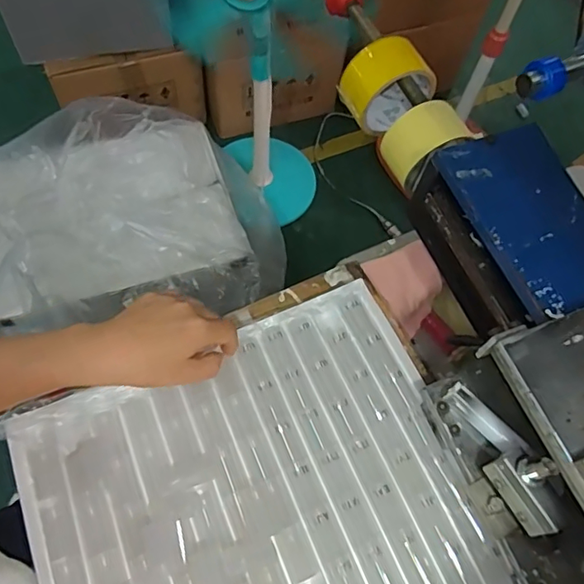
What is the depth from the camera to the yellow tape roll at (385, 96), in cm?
57.1
